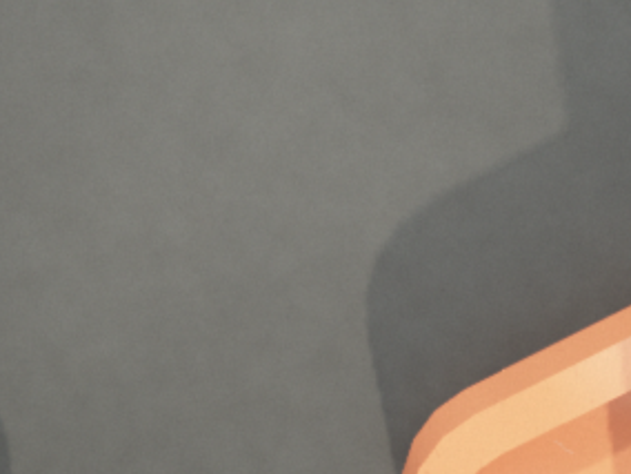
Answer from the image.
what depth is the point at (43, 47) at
Roughly 14.6 centimetres.
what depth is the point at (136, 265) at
Roughly 14.9 centimetres.
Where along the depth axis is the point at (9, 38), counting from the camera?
Roughly 14.6 centimetres.
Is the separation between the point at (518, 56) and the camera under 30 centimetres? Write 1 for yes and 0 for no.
1
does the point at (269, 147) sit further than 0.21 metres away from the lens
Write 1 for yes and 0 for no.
0
